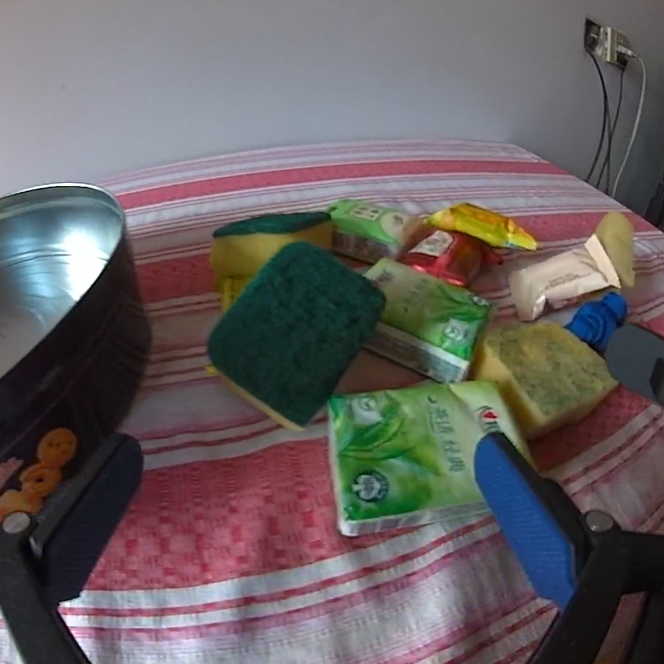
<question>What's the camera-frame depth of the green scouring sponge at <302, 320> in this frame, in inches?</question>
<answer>6.0 in.</answer>
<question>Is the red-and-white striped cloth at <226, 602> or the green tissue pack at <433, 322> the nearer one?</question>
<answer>The red-and-white striped cloth.</answer>
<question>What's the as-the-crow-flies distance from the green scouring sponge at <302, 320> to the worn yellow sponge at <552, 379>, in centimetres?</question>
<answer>11.5 cm.</answer>
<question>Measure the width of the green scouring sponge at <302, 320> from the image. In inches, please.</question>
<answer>2.0 in.</answer>
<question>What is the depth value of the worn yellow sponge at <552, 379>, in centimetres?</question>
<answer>15.4 cm.</answer>
